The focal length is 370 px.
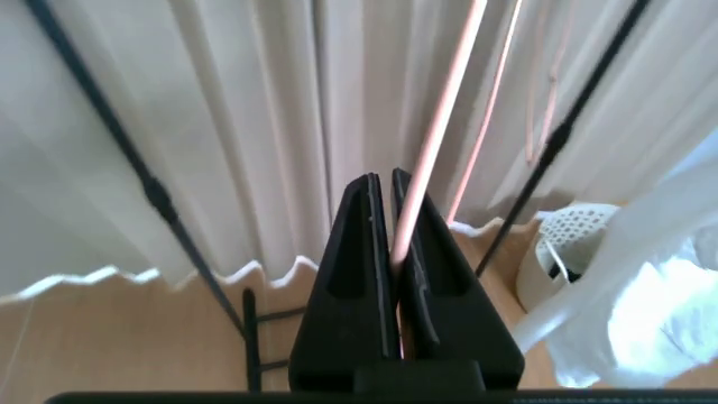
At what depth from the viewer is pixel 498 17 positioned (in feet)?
2.547

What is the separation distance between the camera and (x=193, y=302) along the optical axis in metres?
1.360

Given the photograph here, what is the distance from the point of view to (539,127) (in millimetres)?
1025

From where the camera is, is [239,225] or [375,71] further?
[239,225]

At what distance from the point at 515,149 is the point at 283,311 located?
95.2 centimetres

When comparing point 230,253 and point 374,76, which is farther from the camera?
point 230,253

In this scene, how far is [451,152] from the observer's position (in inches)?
42.51

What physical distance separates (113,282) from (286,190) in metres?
0.878

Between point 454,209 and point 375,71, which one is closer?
point 375,71

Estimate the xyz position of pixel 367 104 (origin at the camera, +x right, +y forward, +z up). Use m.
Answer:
(0.030, 0.900, 0.242)

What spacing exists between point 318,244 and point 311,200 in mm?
234

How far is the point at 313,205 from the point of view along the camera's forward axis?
111.5cm

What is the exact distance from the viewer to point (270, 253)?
50.16 inches

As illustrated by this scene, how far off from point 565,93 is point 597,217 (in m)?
0.511

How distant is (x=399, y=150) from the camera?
1037mm

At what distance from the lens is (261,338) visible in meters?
1.249

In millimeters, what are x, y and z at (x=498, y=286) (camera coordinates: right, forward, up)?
(539, 1362, -315)

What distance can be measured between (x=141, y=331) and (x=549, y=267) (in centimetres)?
140.9

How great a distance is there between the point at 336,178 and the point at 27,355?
3.980 ft

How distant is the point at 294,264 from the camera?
142.6 centimetres

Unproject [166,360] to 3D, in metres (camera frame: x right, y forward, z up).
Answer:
(-0.638, 1.223, -0.536)
